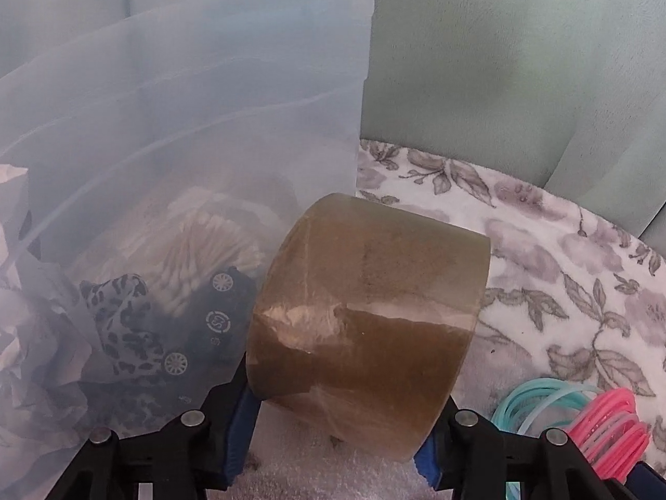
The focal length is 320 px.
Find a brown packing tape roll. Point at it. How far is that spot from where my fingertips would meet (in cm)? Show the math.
Where the fingertips would meet: pixel (324, 359), depth ≈ 13.1 cm
Brown packing tape roll: pixel (368, 319), depth ≈ 6.8 cm
Ahead = object depth - fingertip depth = 6.8 - 13.1 = -6.3 cm
Right of the fingertips ≈ 1.0 cm
Down from the fingertips ≈ -2.5 cm
Distance = √(ahead² + right² + down²) = √((-6.3)² + 1.0² + (-2.5)²) = 6.9 cm
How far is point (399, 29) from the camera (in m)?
0.170
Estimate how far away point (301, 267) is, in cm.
7.8
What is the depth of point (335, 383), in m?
0.069
